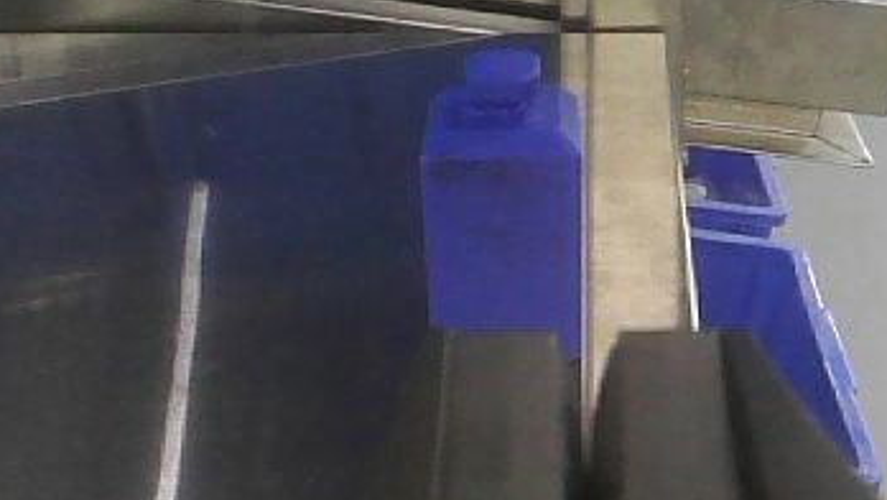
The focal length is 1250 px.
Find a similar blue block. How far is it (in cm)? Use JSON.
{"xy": [500, 167], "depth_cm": 35.2}
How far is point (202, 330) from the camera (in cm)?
39.1
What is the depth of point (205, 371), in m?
0.371
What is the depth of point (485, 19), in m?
0.664
